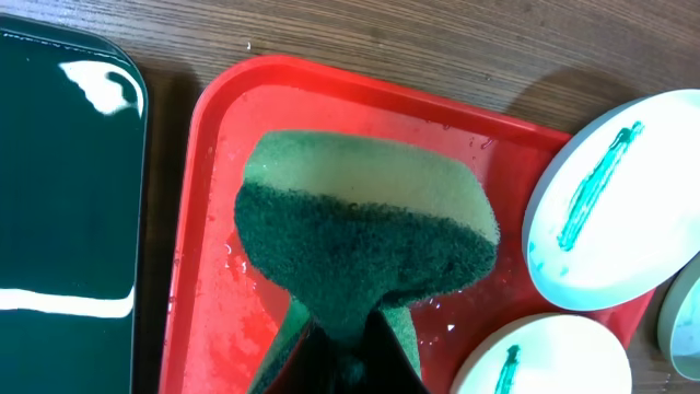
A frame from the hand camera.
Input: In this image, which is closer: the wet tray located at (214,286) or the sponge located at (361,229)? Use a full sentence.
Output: Of the sponge located at (361,229) and the wet tray located at (214,286), the one nearer the lens is the sponge.
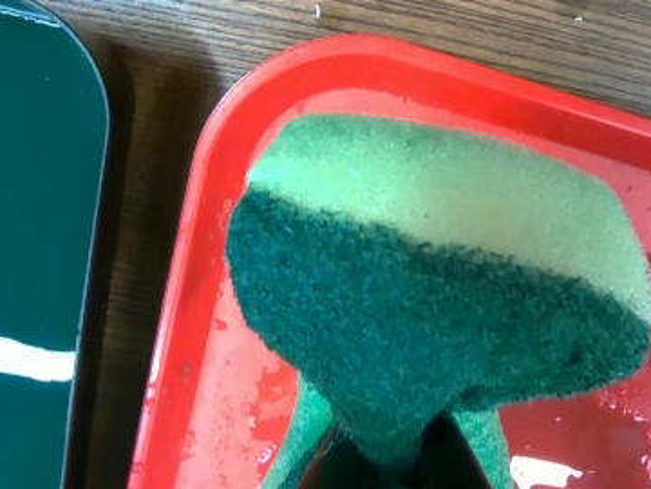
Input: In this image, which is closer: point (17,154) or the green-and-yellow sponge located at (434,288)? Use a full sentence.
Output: Of the green-and-yellow sponge located at (434,288) and point (17,154), the one nearer the lens is the green-and-yellow sponge located at (434,288).
